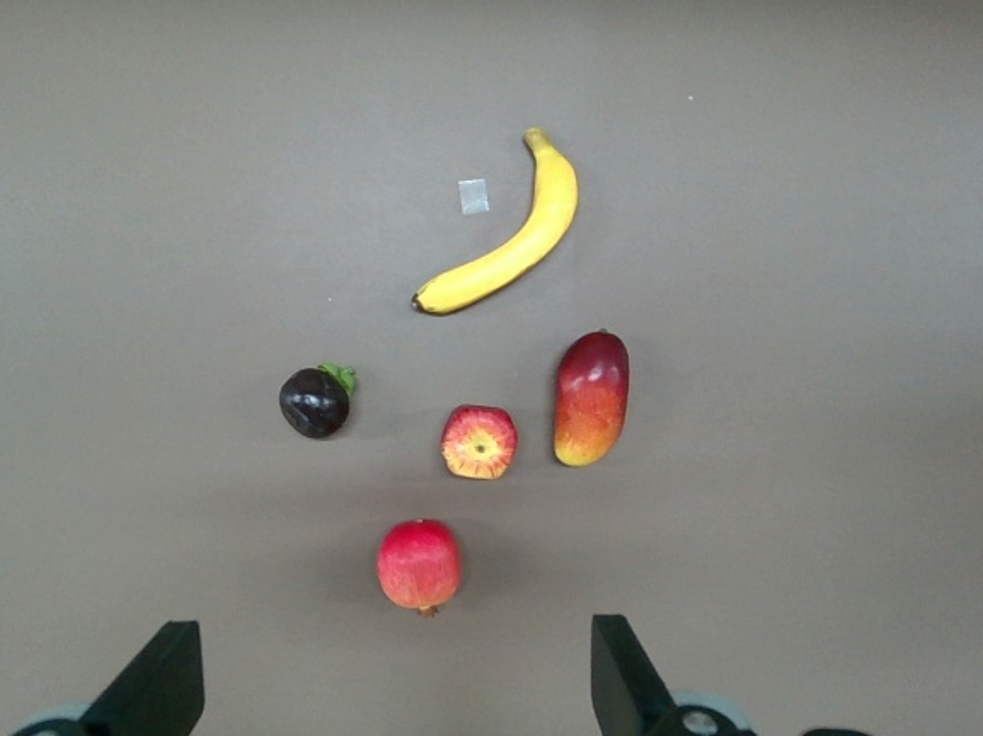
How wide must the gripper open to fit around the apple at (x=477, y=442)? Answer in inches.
approx. 2.6 inches
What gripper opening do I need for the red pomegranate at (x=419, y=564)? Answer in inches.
approx. 2.9 inches
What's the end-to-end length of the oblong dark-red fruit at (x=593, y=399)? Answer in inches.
approx. 4.5 inches
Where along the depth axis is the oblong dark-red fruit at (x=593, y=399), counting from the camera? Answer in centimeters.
approx. 56.3 centimeters
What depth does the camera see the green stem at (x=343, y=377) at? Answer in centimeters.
approx. 59.6 centimeters
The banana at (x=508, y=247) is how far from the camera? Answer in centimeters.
approx. 57.8 centimeters
